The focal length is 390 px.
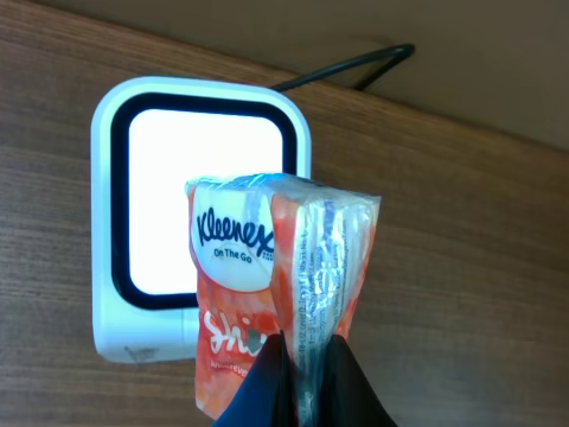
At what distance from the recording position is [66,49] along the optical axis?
9.42 inches

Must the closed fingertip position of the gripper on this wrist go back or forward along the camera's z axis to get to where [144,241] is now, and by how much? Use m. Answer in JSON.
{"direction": "forward", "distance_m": 0.052}

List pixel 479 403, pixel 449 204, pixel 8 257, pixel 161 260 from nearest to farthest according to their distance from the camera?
pixel 161 260 < pixel 8 257 < pixel 479 403 < pixel 449 204

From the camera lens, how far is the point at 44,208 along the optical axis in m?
0.212

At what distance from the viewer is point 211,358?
116 mm

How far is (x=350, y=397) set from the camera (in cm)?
6.3

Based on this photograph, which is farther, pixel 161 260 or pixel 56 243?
pixel 56 243

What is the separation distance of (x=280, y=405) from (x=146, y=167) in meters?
0.106

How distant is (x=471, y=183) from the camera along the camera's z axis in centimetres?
29.0

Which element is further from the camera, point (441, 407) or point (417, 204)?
point (417, 204)

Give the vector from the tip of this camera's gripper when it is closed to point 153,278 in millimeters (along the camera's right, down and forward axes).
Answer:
(-55, -10, 54)

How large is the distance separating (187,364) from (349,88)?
0.215 metres

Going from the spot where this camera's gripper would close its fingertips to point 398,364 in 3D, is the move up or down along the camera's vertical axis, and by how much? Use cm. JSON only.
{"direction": "down", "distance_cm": 6.0}

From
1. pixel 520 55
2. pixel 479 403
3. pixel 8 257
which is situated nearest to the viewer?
pixel 8 257

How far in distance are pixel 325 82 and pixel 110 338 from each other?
0.217m

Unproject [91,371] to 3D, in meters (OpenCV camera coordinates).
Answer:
(-0.095, 0.079, 0.196)

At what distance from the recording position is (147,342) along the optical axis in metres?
0.152

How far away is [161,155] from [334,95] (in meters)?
0.170

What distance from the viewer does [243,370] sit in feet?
0.354

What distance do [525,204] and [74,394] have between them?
1.085 ft

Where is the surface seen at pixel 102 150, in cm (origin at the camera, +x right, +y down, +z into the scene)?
(-6.6, -2.3, 14.3)

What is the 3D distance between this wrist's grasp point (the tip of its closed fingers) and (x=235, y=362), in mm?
26

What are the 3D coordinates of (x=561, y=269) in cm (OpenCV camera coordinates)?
(22.0, 4.5, 29.0)

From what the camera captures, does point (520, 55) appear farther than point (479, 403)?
No

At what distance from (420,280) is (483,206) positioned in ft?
0.279

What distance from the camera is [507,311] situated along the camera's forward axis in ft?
0.876

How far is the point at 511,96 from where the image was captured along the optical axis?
262mm
